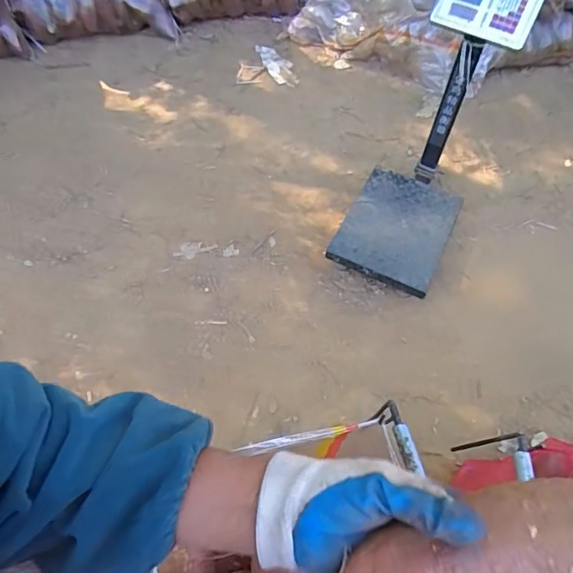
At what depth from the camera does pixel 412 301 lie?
1496mm

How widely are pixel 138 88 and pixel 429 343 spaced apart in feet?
5.411

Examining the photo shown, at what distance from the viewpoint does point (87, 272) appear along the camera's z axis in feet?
5.096

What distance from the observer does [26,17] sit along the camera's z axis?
2.153 metres

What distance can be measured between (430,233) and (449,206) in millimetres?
144

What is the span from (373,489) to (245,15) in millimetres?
2703

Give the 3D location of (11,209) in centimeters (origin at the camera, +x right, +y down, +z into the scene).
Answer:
(-94.2, -26.3, 169.8)

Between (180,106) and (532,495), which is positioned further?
(180,106)

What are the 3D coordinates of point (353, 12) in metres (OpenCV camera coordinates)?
(0.326, -1.313, 2.264)

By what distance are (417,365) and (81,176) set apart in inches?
53.24

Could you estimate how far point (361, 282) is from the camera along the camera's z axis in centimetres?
150.5

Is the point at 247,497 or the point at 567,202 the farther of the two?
the point at 567,202

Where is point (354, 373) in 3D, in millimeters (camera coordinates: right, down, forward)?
(196, 248, 1322)

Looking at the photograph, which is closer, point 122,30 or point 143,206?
point 143,206

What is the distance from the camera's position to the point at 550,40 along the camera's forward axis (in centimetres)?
205.8

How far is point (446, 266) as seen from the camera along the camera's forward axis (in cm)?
157.7

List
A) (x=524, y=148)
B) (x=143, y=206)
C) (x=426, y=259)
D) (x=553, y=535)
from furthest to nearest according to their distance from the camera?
(x=524, y=148) > (x=143, y=206) > (x=426, y=259) > (x=553, y=535)

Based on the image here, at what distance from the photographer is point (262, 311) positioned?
1.449 m

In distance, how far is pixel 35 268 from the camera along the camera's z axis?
1564 mm

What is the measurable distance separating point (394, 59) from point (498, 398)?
5.371 feet

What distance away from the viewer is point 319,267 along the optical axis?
1555mm

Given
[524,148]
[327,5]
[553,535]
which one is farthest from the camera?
[327,5]

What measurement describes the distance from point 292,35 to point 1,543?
2516mm
